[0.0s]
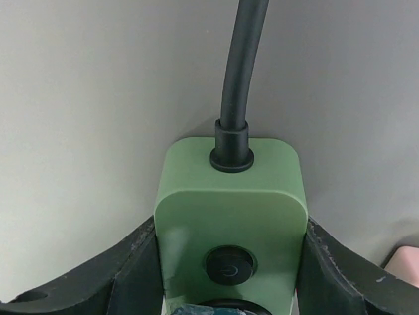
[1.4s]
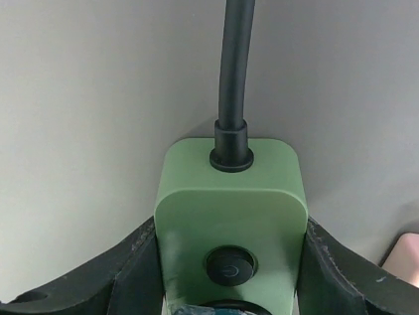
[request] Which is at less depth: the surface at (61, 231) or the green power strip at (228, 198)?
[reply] the green power strip at (228, 198)
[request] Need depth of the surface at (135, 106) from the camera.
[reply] 12.6 centimetres
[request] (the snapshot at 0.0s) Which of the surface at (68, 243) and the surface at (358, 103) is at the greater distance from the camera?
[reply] the surface at (68, 243)
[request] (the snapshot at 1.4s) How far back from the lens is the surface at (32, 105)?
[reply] 12.7 centimetres
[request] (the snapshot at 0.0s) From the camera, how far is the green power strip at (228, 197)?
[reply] 11.1 centimetres
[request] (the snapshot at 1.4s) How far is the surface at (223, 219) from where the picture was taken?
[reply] 11.3 centimetres
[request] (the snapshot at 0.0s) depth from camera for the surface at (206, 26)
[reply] 11.1 centimetres
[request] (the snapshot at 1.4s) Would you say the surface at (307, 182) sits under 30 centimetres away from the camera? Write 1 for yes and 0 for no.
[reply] 1
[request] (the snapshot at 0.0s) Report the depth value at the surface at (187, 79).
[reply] 12.0 centimetres
